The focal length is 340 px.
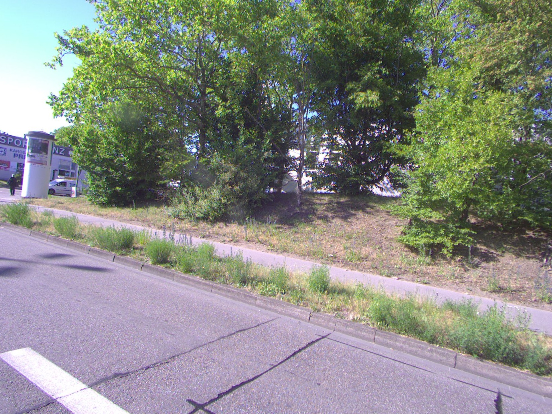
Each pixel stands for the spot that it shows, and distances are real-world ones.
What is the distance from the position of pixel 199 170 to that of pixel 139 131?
6.88m

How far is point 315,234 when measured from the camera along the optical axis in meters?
11.9

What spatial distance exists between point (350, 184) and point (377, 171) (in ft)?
5.85

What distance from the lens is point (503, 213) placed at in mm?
9694

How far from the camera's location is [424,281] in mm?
8269

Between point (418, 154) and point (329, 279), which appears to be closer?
point (329, 279)

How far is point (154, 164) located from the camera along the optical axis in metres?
17.0

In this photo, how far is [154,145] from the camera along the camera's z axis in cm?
1722

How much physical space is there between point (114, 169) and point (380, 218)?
13550mm

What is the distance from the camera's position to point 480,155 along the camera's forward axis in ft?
30.6

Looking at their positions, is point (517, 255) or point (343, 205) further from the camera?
point (343, 205)

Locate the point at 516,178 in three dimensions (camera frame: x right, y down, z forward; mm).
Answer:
(6353, -719, 8996)

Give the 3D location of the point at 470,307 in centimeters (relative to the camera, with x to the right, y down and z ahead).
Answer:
(324, 161, 563)

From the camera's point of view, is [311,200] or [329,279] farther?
[311,200]

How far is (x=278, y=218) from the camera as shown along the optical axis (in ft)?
44.5

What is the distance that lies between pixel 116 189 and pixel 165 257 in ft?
35.1

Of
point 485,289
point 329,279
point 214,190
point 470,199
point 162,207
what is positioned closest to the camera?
point 329,279

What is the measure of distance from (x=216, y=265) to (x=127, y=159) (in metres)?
11.0

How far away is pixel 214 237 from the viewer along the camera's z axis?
12163 millimetres

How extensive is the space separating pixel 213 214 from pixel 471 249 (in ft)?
30.0

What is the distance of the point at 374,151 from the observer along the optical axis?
46.2ft

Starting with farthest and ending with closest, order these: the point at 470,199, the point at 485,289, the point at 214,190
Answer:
1. the point at 214,190
2. the point at 470,199
3. the point at 485,289

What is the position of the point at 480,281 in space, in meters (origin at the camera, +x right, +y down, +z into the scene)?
(5.03, 1.76, 8.31)
